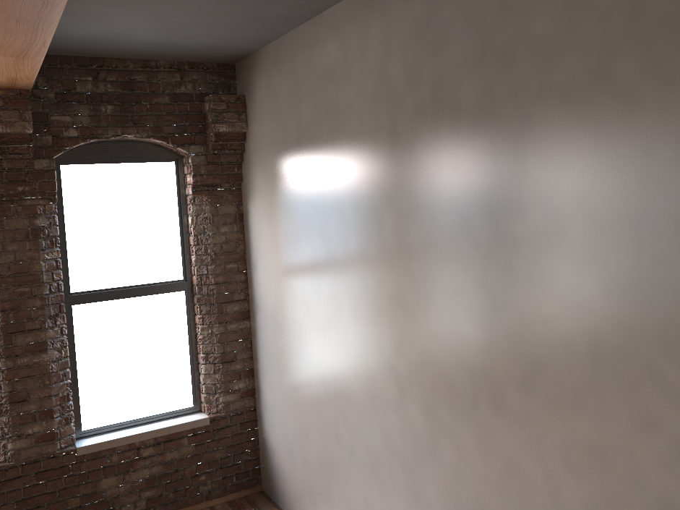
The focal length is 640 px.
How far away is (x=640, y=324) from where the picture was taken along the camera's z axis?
2.05 meters

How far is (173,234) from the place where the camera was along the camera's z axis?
16.4 ft

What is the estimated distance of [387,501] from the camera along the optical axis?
3.55 metres

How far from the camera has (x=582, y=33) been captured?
2118 mm

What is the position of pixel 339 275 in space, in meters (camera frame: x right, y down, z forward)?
(0.00, 0.12, 3.78)

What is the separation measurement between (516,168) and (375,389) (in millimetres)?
1604

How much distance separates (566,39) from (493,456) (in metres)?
1.70

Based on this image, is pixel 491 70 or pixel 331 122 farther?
pixel 331 122

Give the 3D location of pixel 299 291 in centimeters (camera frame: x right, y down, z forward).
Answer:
(-27, 24, 428)

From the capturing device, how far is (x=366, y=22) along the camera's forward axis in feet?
10.7

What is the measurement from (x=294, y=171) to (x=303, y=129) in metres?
0.31

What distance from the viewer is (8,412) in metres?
4.33

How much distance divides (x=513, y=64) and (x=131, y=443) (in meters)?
3.81

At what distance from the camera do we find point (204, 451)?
5014 millimetres

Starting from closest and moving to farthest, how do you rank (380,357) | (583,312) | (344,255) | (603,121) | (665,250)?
(665,250) → (603,121) → (583,312) → (380,357) → (344,255)

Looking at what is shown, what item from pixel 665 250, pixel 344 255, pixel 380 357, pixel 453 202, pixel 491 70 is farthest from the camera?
pixel 344 255

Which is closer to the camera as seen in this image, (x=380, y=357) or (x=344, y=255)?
(x=380, y=357)

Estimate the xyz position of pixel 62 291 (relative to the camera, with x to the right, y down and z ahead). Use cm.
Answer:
(-194, 25, 451)

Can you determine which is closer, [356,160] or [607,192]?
[607,192]

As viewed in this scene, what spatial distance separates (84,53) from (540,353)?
11.7 ft

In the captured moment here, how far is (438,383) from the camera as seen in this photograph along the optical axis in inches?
119

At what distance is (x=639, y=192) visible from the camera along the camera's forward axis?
1999 millimetres

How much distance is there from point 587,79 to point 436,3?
91cm
